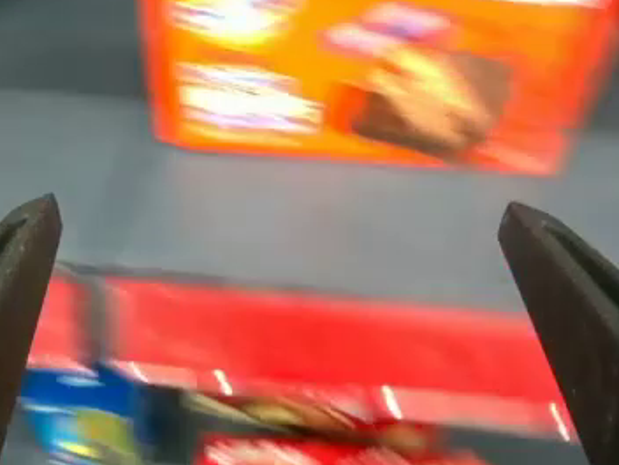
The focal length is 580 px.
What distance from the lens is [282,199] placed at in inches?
10.39

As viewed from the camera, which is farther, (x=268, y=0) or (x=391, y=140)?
(x=391, y=140)

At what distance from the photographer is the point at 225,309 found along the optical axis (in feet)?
0.76

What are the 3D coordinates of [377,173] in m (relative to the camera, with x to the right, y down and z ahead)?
(0.032, -0.028, 0.283)

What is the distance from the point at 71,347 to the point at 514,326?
0.18 m

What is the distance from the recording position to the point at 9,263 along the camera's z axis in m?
0.09

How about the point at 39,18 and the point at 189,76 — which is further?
the point at 39,18

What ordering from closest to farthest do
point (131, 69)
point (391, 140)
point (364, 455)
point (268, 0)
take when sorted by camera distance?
1. point (268, 0)
2. point (391, 140)
3. point (131, 69)
4. point (364, 455)

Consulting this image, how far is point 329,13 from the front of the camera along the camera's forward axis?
233 millimetres

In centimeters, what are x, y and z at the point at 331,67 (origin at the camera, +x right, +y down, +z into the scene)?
(0.9, -7.0, 25.0)

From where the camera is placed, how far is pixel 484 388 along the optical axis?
0.815 ft

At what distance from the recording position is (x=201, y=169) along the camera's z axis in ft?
0.90

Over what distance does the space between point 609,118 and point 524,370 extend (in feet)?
0.56

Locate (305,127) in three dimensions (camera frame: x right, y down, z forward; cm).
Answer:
(-0.3, -4.9, 27.0)

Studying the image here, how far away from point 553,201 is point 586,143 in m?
0.06

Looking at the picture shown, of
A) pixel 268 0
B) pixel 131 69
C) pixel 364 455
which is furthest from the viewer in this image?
pixel 364 455

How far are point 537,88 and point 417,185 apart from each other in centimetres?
6.5

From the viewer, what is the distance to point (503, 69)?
25.5 centimetres

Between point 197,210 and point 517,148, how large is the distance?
15.4cm

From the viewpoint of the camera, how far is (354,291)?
23.2 centimetres

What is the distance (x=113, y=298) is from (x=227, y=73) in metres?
0.11

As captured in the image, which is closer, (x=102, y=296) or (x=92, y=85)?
(x=102, y=296)

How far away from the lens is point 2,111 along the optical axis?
30.1 centimetres
